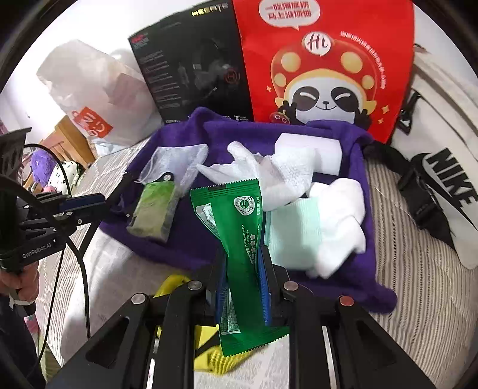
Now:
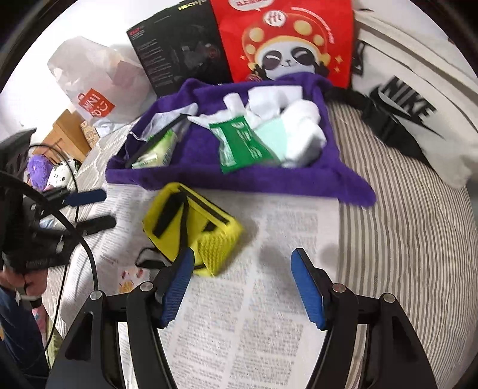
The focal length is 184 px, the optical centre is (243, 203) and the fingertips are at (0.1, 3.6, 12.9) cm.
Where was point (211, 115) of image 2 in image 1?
[225, 166]
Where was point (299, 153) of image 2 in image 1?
[334, 269]
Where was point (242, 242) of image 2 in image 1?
[252, 351]
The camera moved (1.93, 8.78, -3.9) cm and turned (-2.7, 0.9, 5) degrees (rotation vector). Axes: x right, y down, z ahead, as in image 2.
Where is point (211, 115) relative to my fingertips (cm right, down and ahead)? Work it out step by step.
Match in image 1: (225, 166)
Lens distortion: too large to triangulate
Depth by eye ≈ 28.2 cm
Right of the camera ≈ -5.2 cm
Down from the camera ≈ -14.6 cm
Offset = (right, down, depth) - fingertips = (-5.2, -14.6, 28.2) - (0.1, 3.6, 12.9) = (-5.3, -18.2, 15.3) cm
Between the fingers? no
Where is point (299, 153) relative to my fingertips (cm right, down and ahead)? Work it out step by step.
Match in image 1: (334, 269)
Lens distortion: too large to triangulate
Depth by eye ≈ 16.7 cm
Right of the camera ≈ 5.5 cm
Down from the camera ≈ -4.7 cm
Offset = (right, down, depth) - fingertips = (5.5, -4.7, 16.7) - (0.1, 3.6, 12.9) = (5.4, -8.3, 3.8) cm
Between the fingers? no
